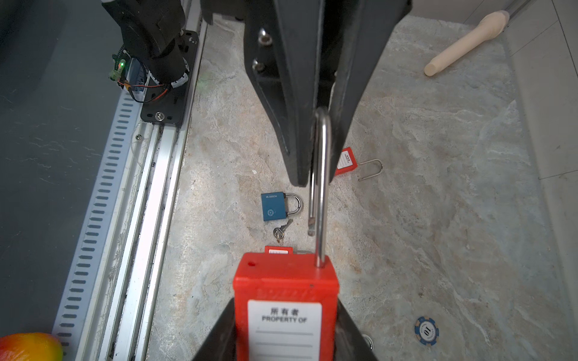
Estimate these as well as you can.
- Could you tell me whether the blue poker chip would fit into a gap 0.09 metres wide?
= Yes.
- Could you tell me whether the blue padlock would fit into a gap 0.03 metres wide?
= No.
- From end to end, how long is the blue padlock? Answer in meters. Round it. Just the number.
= 0.07
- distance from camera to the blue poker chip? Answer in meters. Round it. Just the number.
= 0.33
